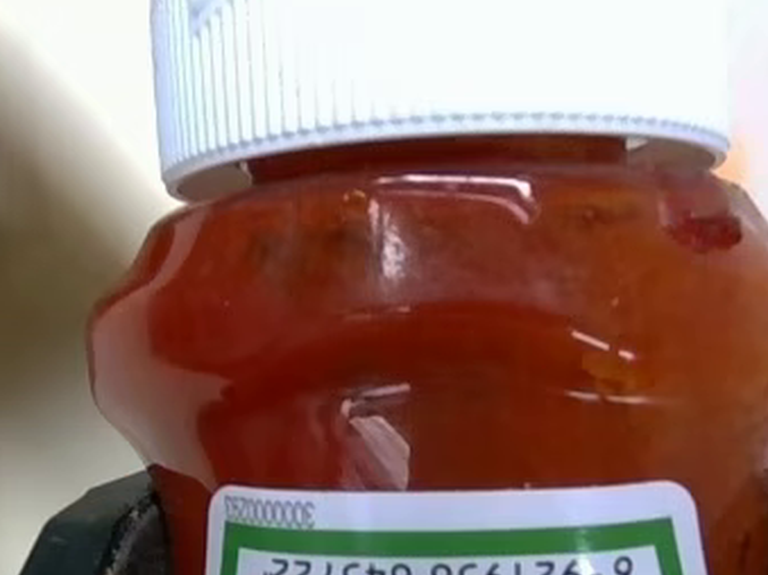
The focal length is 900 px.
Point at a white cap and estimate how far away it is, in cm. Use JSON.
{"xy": [433, 10], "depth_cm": 6.1}
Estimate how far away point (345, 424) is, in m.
0.065
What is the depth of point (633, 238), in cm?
6.5
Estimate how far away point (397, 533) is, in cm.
6.3
